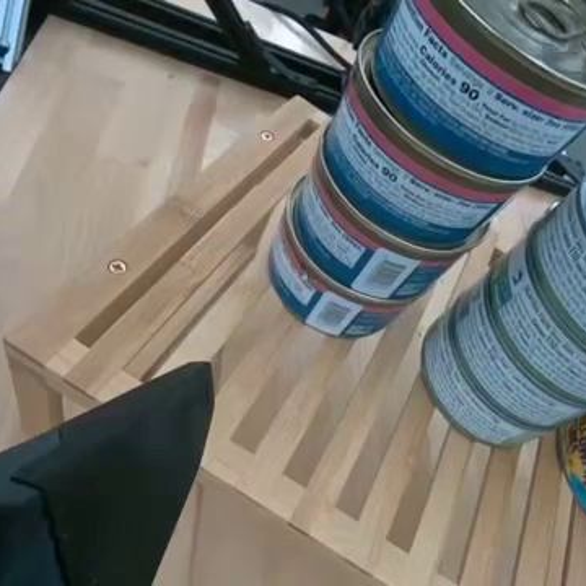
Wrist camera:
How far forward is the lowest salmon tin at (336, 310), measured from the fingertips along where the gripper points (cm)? 13 cm
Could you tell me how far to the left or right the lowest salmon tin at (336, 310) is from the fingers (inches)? left 1 in
